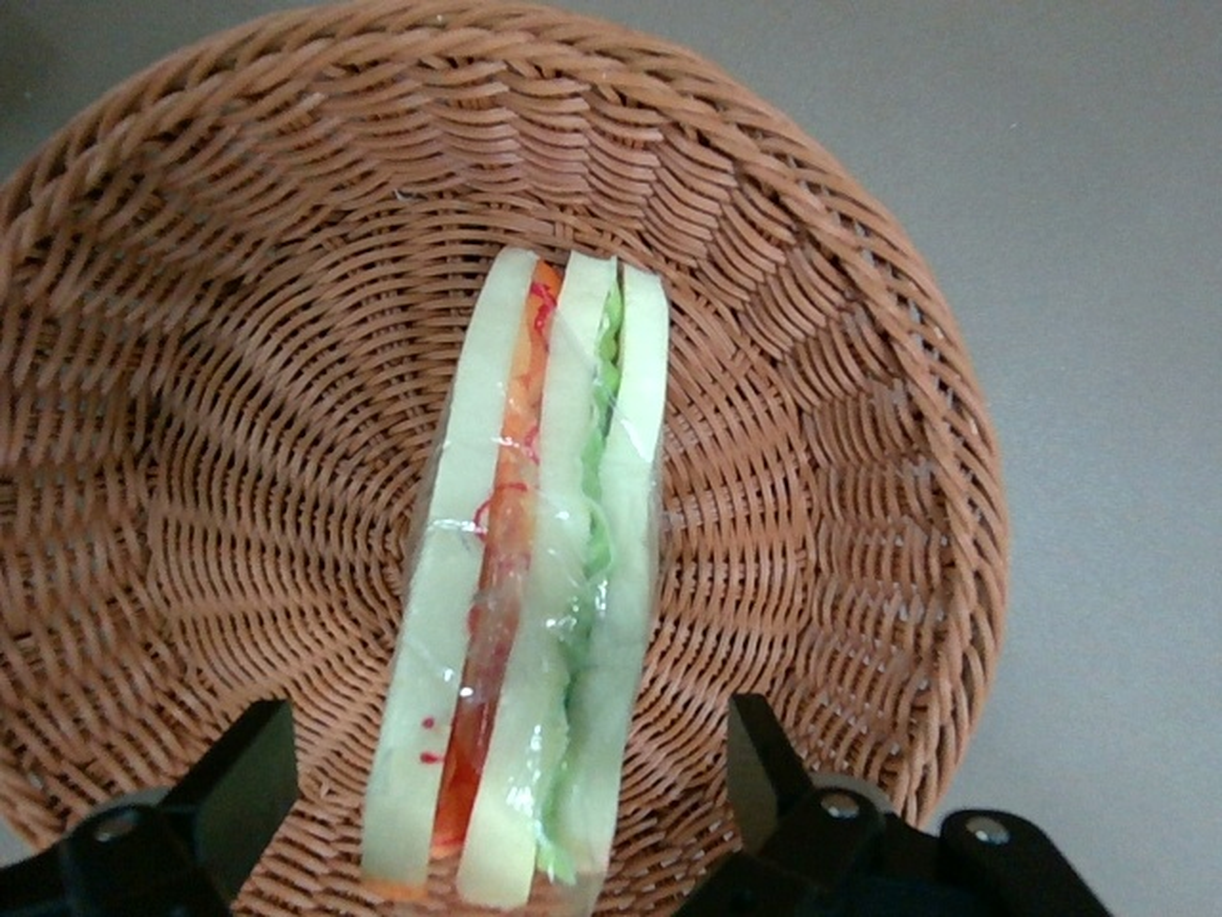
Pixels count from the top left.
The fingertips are 91 mm off the work surface.
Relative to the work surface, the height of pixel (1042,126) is 0 mm.
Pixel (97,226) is 49 mm above the work surface.
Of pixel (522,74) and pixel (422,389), pixel (522,74) is higher.
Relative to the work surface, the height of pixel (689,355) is 21 mm.
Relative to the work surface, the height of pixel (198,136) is 53 mm.
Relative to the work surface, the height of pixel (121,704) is 29 mm.
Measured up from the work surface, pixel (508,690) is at 120 mm.
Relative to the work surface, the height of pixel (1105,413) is 0 mm.
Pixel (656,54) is 58 mm above the work surface.
